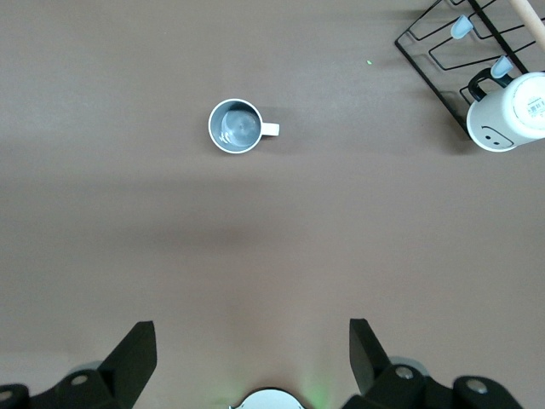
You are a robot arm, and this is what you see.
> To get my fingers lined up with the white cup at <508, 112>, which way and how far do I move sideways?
319 millimetres right
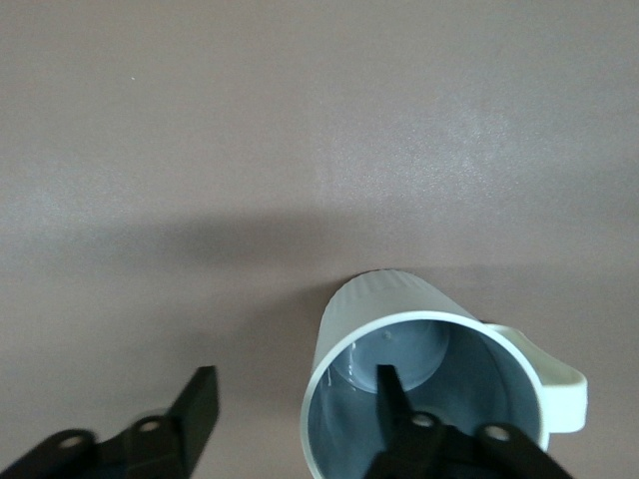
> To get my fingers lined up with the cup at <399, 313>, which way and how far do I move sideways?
37 millimetres right
